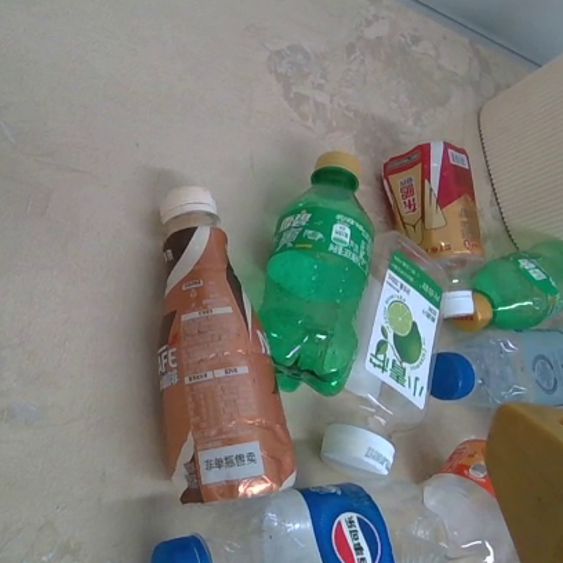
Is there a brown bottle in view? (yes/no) Yes.
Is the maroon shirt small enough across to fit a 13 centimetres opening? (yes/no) Not in the image.
